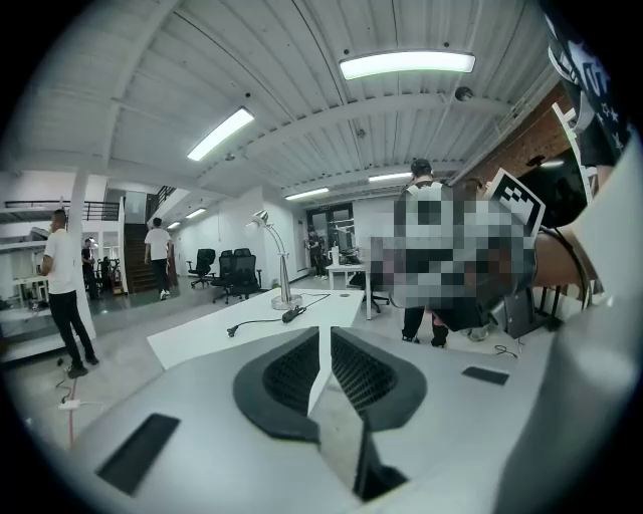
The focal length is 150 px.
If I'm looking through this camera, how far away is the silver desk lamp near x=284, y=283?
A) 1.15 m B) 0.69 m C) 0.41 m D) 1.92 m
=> B
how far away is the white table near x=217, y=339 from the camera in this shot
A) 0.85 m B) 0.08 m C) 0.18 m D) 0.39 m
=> D
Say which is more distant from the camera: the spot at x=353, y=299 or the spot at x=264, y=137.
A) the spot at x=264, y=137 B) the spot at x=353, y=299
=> A
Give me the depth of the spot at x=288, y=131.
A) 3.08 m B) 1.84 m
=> B
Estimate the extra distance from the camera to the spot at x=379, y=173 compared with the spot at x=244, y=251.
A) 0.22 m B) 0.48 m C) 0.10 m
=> B
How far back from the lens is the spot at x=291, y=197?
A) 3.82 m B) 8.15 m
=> A
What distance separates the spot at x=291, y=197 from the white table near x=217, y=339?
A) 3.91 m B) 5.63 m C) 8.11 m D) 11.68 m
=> A
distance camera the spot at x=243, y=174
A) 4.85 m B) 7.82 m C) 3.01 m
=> C
